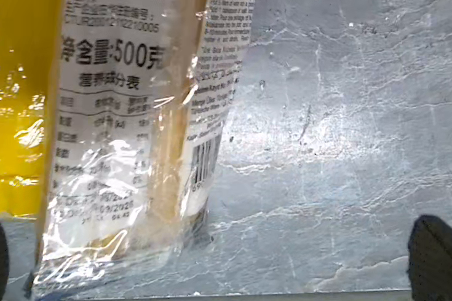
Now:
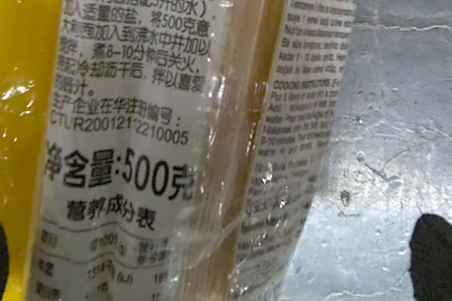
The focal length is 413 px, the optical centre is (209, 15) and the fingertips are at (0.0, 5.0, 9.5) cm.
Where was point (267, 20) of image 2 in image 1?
out of view
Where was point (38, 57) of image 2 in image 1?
out of view
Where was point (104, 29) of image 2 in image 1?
out of view
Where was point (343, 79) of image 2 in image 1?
out of view
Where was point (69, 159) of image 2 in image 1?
[80, 45]
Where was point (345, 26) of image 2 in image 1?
out of view
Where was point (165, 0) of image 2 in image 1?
out of view
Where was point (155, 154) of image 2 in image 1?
[138, 40]
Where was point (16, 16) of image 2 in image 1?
out of view
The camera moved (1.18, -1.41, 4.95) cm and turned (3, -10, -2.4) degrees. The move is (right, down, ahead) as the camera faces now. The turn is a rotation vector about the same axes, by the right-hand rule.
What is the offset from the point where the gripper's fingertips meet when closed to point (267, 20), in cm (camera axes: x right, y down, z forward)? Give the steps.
Match in image 1: out of view, so can't triangulate
Estimated depth: about 9.4 cm
Right of the camera = (x - centre x) * depth / focal length = (267 - 209) * 9.4 / 413 = 1.3 cm
Down from the camera = (y - centre y) * depth / focal length = (20 - 15) * 9.4 / 413 = 0.1 cm
Offset = (right, down, depth) - fingertips = (1.3, 0.1, 9.4) - (0.0, 5.0, 9.5) = (1.3, -4.9, -0.1) cm
Is that point where the fingertips would close? no
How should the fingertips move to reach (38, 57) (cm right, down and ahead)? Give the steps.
Match in image 1: out of view, so can't triangulate
Estimated depth: about 10.8 cm
Right of the camera = (x - centre x) * depth / focal length = (38 - 209) * 10.8 / 413 = -4.5 cm
Down from the camera = (y - centre y) * depth / focal length = (57 - 15) * 10.8 / 413 = 1.1 cm
Offset = (right, down, depth) - fingertips = (-4.5, 1.1, 10.8) - (0.0, 5.0, 9.5) = (-4.5, -3.9, 1.3) cm
Is that point where the fingertips would close? no
